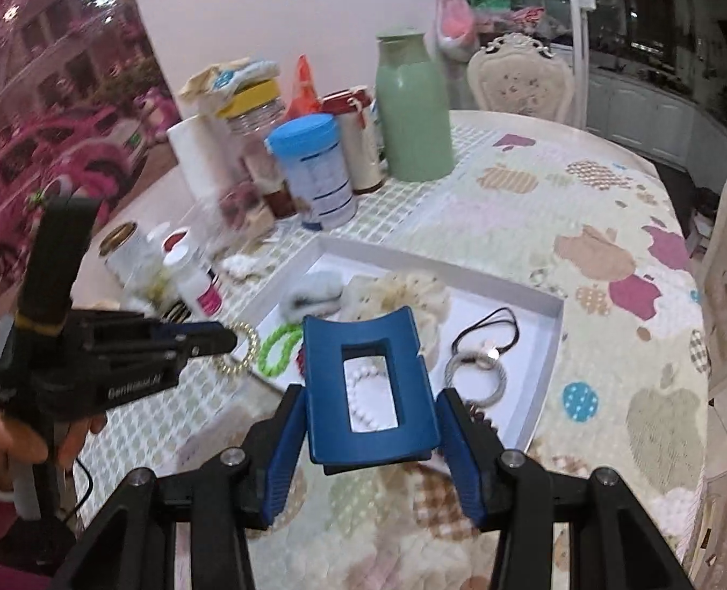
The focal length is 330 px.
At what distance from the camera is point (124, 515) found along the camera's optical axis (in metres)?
0.050

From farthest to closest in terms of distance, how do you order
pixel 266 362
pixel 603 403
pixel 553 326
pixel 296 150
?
pixel 296 150 → pixel 266 362 → pixel 553 326 → pixel 603 403

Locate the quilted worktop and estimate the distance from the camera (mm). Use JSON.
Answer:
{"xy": [625, 243], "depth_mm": 373}

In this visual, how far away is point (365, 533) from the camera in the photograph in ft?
0.718

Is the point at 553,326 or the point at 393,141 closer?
the point at 553,326

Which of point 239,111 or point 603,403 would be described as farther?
point 239,111

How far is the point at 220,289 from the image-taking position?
483mm

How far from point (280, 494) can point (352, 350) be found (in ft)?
0.229

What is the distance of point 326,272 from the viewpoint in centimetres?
40.3

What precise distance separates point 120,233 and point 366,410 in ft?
1.514

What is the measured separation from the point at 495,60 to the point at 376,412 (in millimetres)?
1475

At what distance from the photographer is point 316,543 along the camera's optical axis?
0.219m

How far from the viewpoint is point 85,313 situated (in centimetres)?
16.4

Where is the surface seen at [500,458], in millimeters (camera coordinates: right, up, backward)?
(36, -43, -74)

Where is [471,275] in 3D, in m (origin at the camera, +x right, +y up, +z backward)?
(0.122, 0.023, -0.359)

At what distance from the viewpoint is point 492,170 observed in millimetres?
569

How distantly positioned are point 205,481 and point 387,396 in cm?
25.2

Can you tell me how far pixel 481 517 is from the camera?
61 mm
